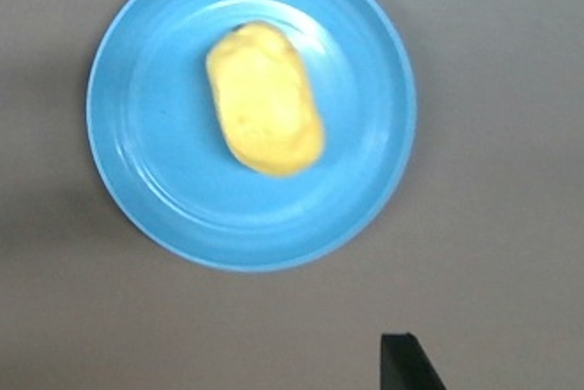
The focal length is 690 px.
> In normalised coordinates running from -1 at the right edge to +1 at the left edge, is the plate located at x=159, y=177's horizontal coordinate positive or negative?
positive
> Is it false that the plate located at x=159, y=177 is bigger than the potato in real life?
no
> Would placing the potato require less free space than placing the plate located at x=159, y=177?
yes
